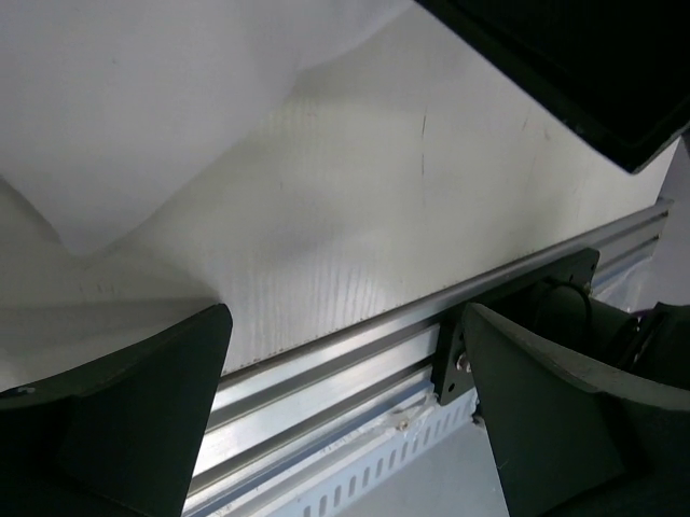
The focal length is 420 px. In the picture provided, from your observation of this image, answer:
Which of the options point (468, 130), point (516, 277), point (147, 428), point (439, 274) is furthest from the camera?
point (516, 277)

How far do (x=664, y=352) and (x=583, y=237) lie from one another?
0.134 m

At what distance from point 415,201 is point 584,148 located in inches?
6.82

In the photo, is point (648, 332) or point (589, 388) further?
point (648, 332)

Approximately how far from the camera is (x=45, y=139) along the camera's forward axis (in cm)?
10.4

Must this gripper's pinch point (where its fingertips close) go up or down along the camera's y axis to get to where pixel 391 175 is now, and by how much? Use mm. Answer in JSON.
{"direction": "up", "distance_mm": 56}

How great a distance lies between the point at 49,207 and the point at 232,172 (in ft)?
0.169

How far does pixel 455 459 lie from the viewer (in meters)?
0.345

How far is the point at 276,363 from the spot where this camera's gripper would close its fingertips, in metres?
0.048

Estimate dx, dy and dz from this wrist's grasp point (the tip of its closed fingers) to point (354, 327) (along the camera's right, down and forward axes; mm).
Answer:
(10, 13, 56)

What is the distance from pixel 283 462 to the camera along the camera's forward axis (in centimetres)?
20.6

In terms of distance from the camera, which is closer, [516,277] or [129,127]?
[129,127]

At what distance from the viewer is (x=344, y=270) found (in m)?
0.186

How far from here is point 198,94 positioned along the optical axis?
121 millimetres

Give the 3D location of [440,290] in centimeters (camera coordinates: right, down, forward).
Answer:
(5.9, 1.4, 24.0)

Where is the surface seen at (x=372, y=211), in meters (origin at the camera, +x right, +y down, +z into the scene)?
(0.015, -0.024, 0.183)

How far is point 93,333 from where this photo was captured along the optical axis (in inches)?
5.08

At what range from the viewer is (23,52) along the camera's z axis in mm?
95

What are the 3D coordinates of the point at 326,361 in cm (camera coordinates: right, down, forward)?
(-0.5, 4.6, 20.0)

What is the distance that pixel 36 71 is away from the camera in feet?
0.320

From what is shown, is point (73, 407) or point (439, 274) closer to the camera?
point (73, 407)

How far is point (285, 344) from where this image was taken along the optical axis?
18.1cm

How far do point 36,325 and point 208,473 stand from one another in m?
0.099

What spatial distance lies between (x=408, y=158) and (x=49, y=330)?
14.6cm

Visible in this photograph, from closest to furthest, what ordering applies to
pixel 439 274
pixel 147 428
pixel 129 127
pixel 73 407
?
pixel 73 407
pixel 147 428
pixel 129 127
pixel 439 274

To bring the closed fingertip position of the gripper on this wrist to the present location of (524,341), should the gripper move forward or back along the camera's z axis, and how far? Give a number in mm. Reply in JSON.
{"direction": "back", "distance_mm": 46}
